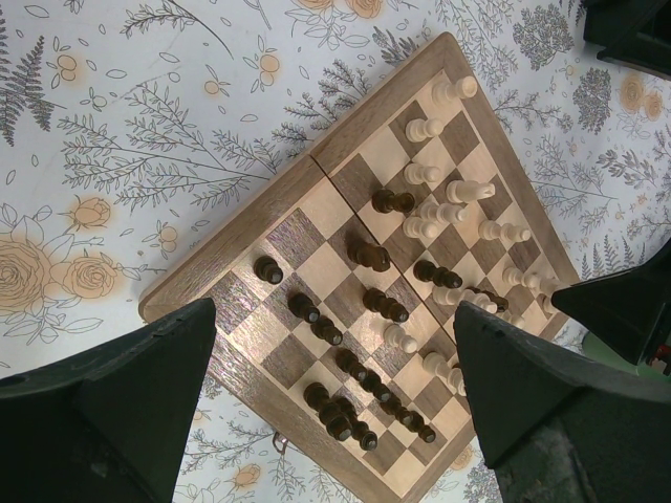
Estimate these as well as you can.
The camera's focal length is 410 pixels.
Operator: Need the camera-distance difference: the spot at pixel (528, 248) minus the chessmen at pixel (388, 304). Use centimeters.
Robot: Approximately 8.4 cm
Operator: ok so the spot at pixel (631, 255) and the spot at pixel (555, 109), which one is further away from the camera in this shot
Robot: The spot at pixel (631, 255)
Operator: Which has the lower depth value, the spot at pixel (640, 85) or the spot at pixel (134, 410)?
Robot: The spot at pixel (134, 410)
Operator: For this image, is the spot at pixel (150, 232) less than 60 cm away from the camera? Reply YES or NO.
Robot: YES
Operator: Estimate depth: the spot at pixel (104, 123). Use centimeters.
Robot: Approximately 23.8 cm
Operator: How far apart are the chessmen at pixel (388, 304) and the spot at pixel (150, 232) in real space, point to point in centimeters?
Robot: Approximately 16.1 cm
